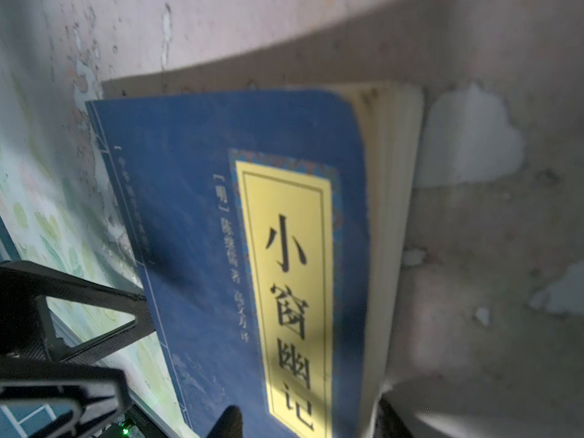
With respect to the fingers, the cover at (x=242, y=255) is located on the left.
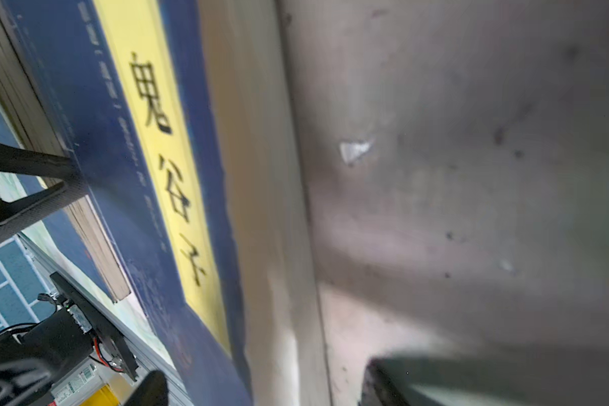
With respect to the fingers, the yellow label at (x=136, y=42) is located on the left.
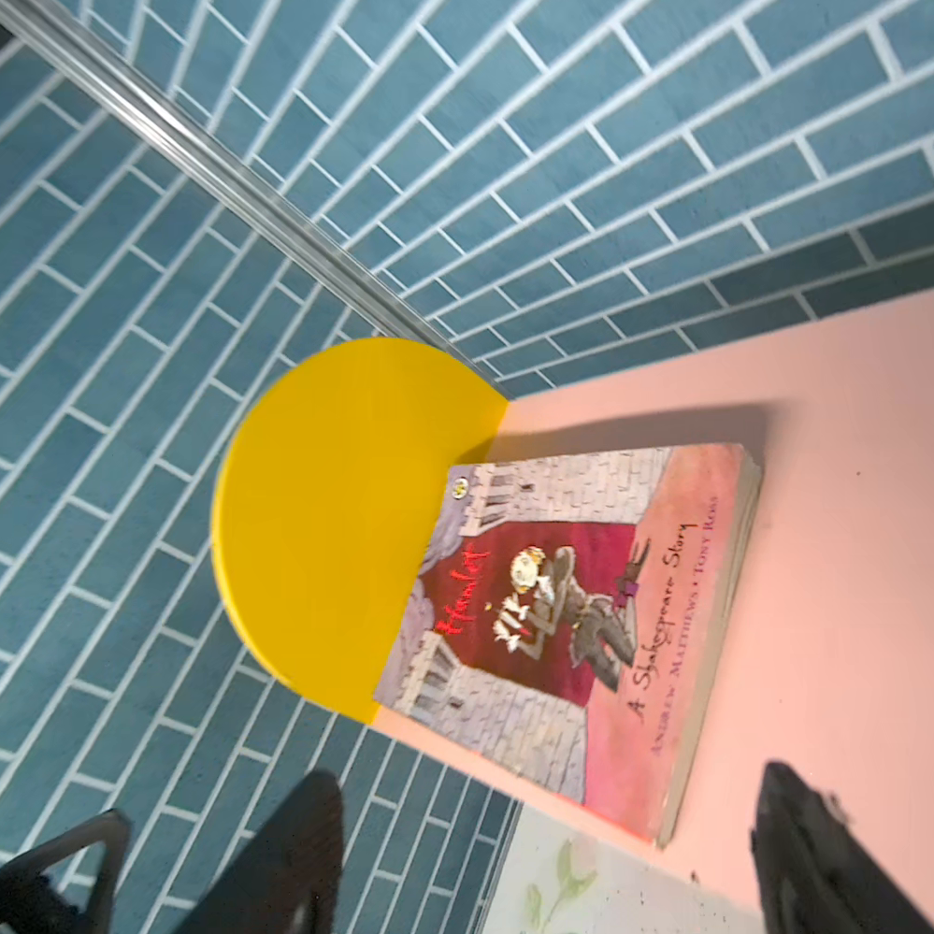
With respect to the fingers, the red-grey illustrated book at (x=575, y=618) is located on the right.
